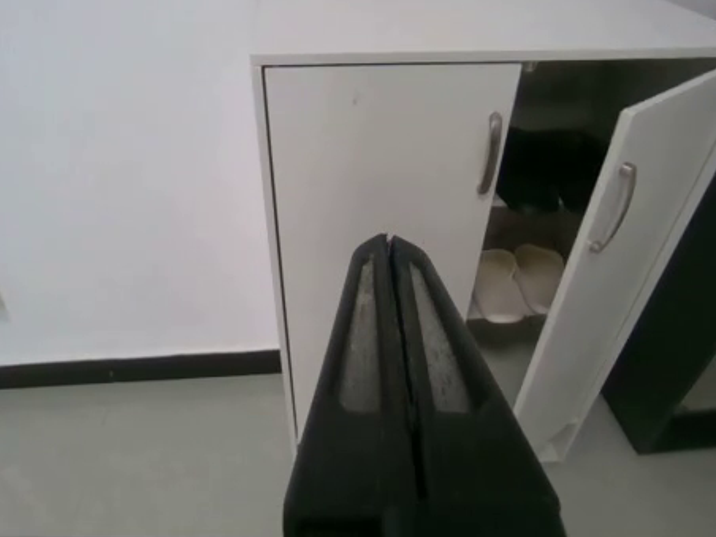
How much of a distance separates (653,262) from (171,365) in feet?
3.069

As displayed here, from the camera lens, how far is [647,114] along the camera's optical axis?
503 millimetres

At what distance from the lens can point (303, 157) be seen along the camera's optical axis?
55.2 cm

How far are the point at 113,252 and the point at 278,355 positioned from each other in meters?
0.407

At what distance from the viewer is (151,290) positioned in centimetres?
101.3

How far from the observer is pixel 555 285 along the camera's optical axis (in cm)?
89.9

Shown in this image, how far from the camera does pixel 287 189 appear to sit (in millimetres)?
572

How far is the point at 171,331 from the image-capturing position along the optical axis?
1.082 m

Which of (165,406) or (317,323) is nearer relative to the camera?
(317,323)

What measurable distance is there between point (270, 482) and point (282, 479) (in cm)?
2.5

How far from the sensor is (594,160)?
779 mm

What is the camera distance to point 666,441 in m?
1.082

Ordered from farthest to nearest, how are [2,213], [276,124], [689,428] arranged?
[689,428]
[2,213]
[276,124]

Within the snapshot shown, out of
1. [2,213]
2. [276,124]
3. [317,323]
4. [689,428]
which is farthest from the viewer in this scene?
[689,428]

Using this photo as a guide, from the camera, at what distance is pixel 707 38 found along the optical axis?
569 millimetres

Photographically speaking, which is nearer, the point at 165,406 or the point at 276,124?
the point at 276,124

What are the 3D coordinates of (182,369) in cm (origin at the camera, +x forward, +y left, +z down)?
(114.0, 38.8, 22.4)

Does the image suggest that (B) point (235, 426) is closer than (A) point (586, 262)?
No

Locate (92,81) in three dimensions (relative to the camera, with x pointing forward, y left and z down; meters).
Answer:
(0.772, 0.398, -0.280)

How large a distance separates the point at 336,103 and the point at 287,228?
0.156 m

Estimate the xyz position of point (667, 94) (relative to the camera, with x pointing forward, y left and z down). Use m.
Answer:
(0.512, -0.300, -0.169)

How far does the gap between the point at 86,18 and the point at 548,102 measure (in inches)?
28.36

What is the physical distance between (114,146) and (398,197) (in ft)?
1.668
